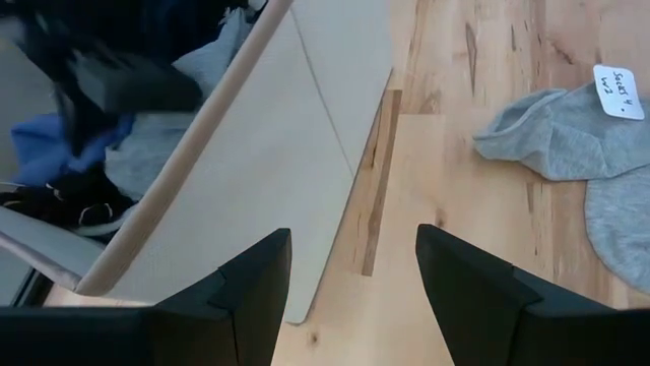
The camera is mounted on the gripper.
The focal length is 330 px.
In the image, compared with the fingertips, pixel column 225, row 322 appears lower.
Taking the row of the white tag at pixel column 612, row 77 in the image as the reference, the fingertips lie below it.
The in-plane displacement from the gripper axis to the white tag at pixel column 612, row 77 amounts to 9.0 in to the right and 1.9 in up.
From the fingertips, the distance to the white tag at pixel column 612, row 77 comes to 12.0 in.
